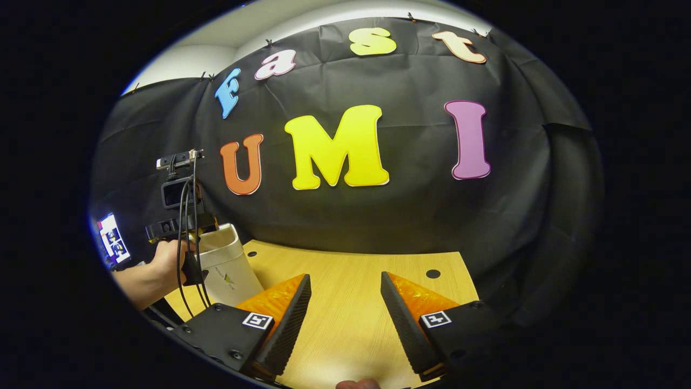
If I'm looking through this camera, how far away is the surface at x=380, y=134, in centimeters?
Roughly 49.3 centimeters.
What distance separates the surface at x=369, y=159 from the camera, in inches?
Roughly 20.7 inches.
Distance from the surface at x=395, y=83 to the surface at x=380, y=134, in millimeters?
Roughly 230 millimeters.
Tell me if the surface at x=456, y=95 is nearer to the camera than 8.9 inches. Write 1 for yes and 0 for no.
0
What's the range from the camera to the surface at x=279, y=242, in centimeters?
Roughly 79.9 centimeters.
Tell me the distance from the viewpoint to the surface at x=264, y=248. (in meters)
Roughly 0.790 meters.
